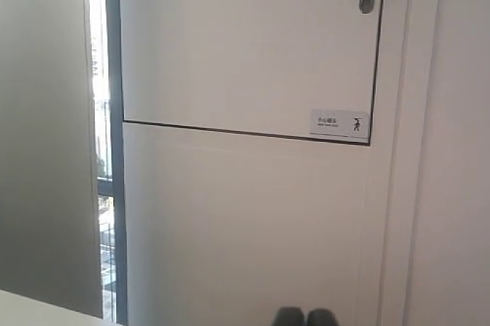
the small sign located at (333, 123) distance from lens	119.2 cm
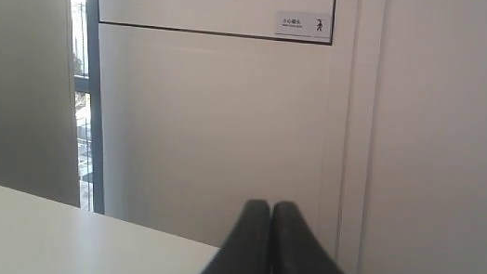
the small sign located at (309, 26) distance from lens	117.6 cm
